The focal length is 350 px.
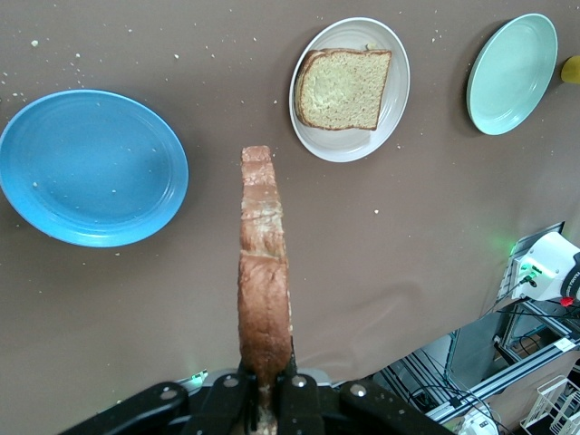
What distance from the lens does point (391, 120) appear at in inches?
21.62

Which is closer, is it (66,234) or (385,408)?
(385,408)

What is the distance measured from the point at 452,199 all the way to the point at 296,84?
1.449 feet

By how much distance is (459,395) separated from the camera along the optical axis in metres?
1.443

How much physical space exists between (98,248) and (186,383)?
337 mm

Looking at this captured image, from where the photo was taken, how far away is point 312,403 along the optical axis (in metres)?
0.100

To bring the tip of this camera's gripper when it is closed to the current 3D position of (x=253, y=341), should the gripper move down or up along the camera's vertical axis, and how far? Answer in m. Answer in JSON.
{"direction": "up", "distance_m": 0.023}

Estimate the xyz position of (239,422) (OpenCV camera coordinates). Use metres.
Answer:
(-0.015, 0.058, 0.100)

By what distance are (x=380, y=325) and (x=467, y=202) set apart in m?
0.346

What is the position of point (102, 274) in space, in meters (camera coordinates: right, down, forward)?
(-0.272, 0.075, 0.497)

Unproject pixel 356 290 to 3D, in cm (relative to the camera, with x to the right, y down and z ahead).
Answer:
(13.4, 14.6, 74.2)

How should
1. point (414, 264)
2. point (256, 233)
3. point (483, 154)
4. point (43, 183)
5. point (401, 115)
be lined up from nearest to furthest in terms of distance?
point (256, 233) → point (43, 183) → point (401, 115) → point (483, 154) → point (414, 264)

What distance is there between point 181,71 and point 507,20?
1.741ft

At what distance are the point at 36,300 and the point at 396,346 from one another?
0.793m

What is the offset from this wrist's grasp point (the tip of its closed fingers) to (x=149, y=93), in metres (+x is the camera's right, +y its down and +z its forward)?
(-0.161, -0.214, 0.249)

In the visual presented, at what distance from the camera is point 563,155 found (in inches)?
32.06

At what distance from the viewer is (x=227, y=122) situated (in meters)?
0.468

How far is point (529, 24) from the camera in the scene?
22.39 inches

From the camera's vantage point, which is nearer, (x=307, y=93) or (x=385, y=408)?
(x=385, y=408)

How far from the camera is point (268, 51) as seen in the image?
1.463 feet

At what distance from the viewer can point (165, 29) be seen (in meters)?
0.390

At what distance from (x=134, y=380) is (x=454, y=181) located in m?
0.709

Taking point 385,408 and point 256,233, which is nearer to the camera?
point 385,408

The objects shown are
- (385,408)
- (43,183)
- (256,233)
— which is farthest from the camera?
(43,183)

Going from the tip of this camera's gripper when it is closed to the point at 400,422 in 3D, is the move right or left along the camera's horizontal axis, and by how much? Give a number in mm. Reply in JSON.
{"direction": "right", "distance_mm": 39}

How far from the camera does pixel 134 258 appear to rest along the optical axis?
0.506 meters

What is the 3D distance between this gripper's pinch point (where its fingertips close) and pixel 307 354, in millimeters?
658
